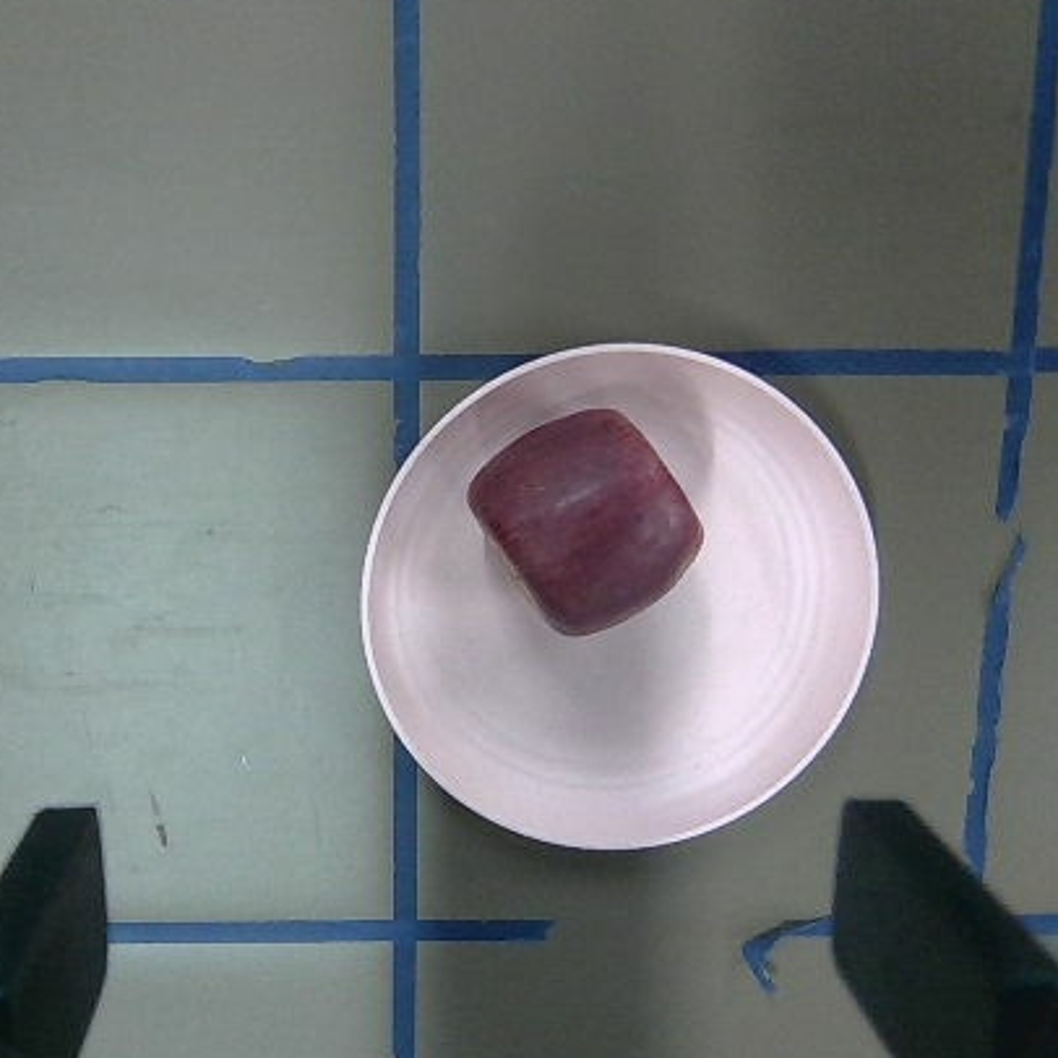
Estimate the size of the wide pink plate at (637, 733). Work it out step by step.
Actual size ≈ 19.4 cm
Edges: (363, 596), (876, 596)
Size in pixels = 876 − 363 = 513 px
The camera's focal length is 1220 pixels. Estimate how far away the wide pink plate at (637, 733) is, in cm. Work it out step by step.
Depth = focal length × actual size ÷ size in pixels = 1220 × 19.4 ÷ 513 = 46.1 cm
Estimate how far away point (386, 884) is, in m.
0.511
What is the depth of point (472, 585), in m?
0.482
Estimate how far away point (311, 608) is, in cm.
48.9
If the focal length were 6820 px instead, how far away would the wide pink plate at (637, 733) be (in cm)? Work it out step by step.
Depth = focal length × actual size ÷ size in pixels = 6820 × 19.4 ÷ 513 = 257.9 cm
